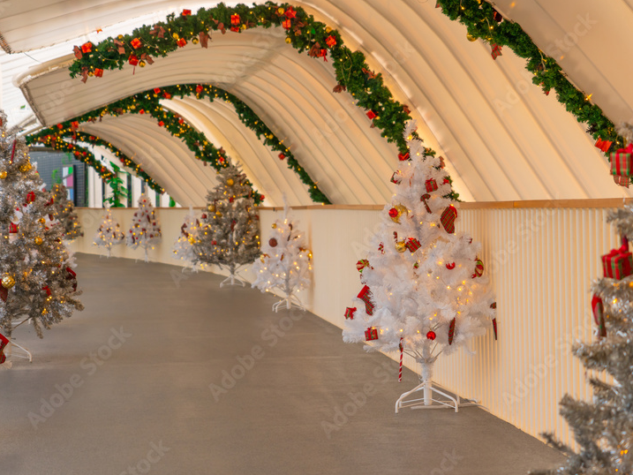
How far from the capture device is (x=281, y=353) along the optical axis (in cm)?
851

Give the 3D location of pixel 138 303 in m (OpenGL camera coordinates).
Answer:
(-3.08, -1.14, -13.54)

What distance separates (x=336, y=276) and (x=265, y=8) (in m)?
3.67

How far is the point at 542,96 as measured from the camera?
810 centimetres

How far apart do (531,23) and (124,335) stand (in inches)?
241

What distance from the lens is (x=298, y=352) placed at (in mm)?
8583

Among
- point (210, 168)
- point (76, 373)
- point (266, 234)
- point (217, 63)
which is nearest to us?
point (76, 373)

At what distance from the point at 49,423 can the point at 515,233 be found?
11.8ft

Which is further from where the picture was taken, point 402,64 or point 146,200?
point 146,200

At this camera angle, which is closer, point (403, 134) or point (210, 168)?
point (403, 134)

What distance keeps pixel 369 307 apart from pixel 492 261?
3.37 feet

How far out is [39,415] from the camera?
5.93m

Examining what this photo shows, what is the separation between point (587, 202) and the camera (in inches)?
177

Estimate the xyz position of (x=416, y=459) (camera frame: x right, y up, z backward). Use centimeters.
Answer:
(59, -132, -469)

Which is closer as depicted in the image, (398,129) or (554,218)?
(554,218)

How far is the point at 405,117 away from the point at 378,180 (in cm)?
301

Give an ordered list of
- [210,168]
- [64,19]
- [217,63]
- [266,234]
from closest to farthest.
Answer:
[64,19], [217,63], [266,234], [210,168]

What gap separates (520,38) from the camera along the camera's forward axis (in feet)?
23.0

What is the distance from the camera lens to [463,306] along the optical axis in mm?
5741

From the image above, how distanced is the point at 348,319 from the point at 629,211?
3.86 metres

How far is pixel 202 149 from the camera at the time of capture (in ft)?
58.3

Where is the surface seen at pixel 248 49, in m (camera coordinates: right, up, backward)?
(-1.07, 2.98, -12.40)

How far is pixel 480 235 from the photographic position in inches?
241
